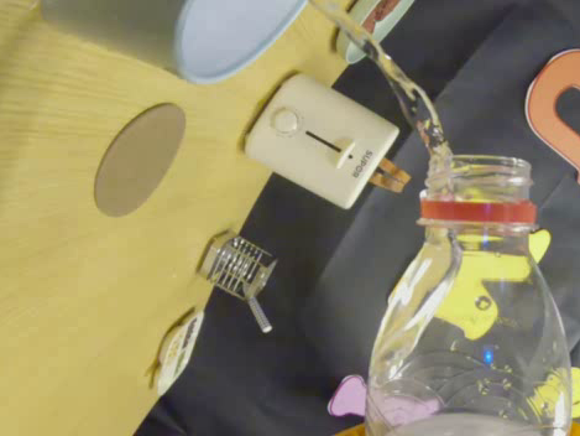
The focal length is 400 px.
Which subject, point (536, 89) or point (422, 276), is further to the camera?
point (536, 89)

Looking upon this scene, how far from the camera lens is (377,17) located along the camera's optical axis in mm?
507

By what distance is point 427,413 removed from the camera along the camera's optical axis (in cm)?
8.6

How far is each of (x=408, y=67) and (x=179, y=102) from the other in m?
0.584

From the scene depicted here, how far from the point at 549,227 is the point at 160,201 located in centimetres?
83.8

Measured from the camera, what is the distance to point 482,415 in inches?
3.08

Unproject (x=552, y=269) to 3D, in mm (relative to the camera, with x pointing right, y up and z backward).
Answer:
(631, -139, -830)

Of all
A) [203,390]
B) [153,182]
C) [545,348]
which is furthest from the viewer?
[203,390]

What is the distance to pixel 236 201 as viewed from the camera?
602mm

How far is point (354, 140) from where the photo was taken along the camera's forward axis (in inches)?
16.96

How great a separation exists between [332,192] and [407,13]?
0.538 metres

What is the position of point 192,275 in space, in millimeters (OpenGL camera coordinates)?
(-158, -94, -620)

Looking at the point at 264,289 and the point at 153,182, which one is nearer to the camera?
the point at 153,182

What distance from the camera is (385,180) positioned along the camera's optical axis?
0.527m

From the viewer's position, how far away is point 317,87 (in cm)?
44.7

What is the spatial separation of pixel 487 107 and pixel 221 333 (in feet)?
2.724

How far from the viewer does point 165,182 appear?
1.242 ft
